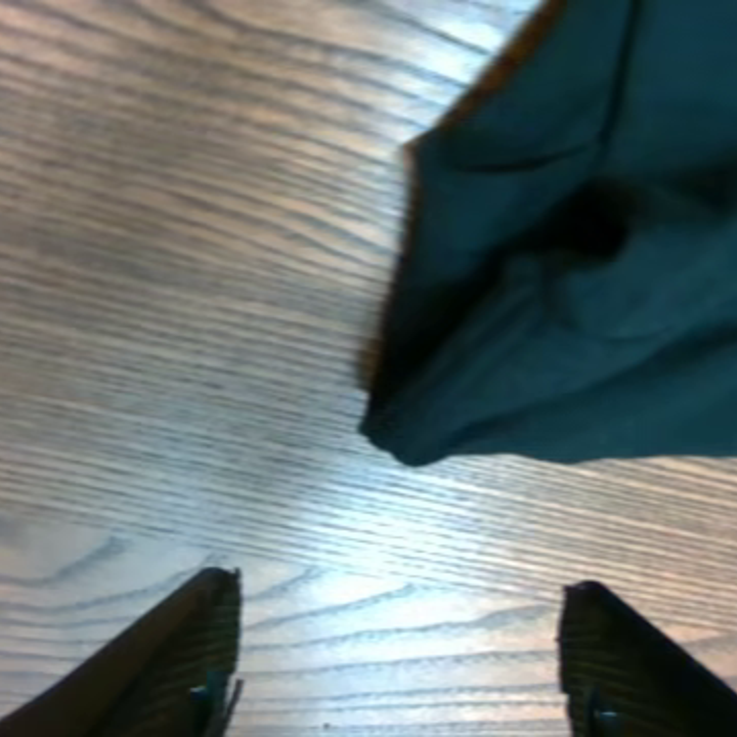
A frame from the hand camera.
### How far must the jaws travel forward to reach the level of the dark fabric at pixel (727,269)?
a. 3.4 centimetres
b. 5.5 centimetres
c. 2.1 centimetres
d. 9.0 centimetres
d

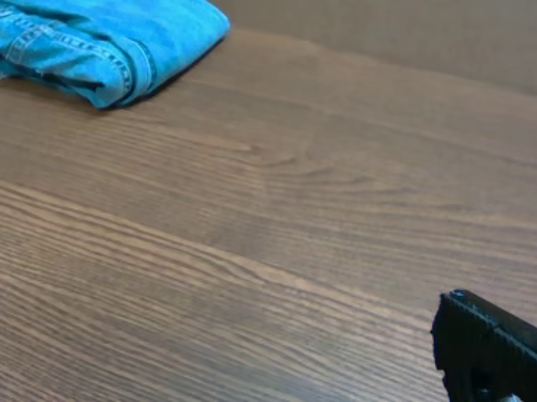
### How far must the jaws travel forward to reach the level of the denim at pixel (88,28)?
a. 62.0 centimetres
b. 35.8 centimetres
b

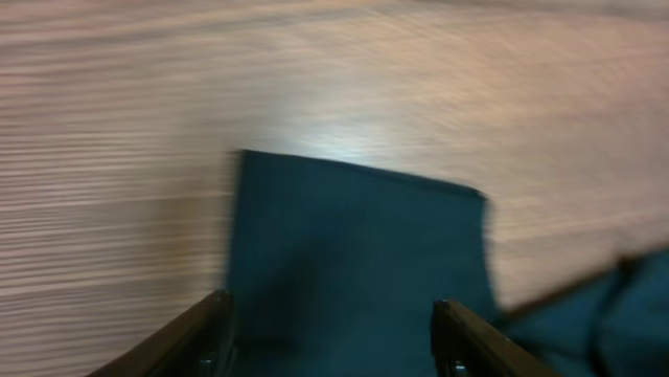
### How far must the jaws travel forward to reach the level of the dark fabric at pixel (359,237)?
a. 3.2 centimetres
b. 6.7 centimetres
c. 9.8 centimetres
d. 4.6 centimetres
c

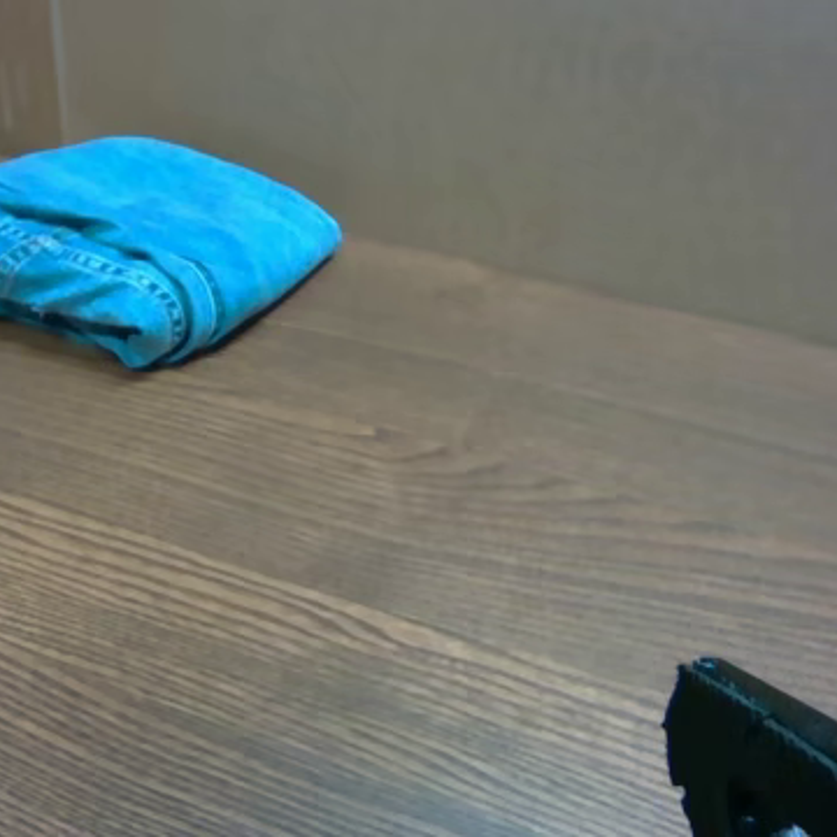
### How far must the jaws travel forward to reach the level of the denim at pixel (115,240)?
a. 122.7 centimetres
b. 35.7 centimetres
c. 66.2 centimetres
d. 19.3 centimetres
b

